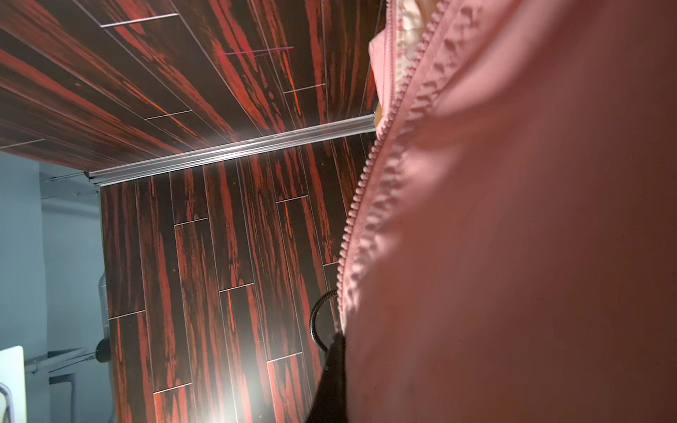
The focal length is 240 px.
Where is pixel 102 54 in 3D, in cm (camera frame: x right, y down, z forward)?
(-39.8, -23.8, 38.8)

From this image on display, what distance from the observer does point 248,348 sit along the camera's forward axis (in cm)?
73.1

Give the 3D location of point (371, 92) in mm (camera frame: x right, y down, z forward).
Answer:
(77, -323, 698)

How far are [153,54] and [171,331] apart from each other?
71.1 centimetres

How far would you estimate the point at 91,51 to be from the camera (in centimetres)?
38.1

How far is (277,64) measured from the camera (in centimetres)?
50.1

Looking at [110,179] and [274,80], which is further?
[110,179]

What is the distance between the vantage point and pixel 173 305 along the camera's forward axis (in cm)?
73.6

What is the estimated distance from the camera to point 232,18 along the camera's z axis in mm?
386

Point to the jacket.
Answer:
(531, 238)

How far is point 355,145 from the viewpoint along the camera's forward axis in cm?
85.1

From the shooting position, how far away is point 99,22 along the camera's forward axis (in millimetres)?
343

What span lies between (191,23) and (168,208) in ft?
1.95

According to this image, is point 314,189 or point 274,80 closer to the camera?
point 274,80

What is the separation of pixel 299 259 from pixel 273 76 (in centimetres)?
50.1

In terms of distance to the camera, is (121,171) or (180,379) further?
(121,171)

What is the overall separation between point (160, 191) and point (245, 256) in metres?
0.35

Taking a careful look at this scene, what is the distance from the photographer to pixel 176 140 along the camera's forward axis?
0.68 metres
